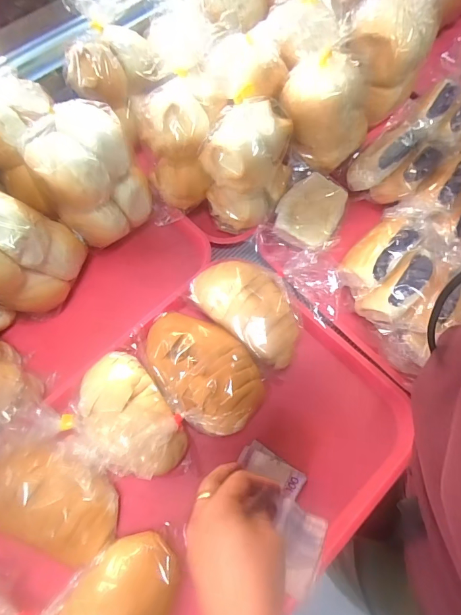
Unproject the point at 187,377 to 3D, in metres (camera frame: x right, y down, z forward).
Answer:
(-0.042, 0.069, 0.373)

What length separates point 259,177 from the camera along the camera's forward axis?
454 millimetres

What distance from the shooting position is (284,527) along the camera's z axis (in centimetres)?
32.4

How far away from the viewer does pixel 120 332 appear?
49.8cm

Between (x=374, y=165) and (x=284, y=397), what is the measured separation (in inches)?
11.84

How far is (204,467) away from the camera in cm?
39.7

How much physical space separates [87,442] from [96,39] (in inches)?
18.41

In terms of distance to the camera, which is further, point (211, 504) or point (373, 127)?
point (373, 127)

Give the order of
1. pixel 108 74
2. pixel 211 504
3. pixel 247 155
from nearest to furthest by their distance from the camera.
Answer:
1. pixel 211 504
2. pixel 247 155
3. pixel 108 74

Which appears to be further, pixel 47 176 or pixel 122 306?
pixel 122 306

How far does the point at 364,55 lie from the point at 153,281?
1.298 feet

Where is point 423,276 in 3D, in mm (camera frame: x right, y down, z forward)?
(204, -33, 405)

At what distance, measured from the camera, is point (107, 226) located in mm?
463

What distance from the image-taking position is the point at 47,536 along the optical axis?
0.32 meters

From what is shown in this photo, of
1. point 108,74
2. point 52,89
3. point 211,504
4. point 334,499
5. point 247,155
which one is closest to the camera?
point 211,504

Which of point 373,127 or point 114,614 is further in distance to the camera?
point 373,127

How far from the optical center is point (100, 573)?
0.31 metres

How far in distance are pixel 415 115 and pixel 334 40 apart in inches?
5.56

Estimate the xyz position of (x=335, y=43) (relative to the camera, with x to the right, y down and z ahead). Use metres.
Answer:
(0.114, -0.287, 0.414)

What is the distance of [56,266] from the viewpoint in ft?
1.42

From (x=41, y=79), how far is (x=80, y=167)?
8.13 inches

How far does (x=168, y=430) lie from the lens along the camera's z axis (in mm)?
355

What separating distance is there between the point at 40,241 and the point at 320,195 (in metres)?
0.33
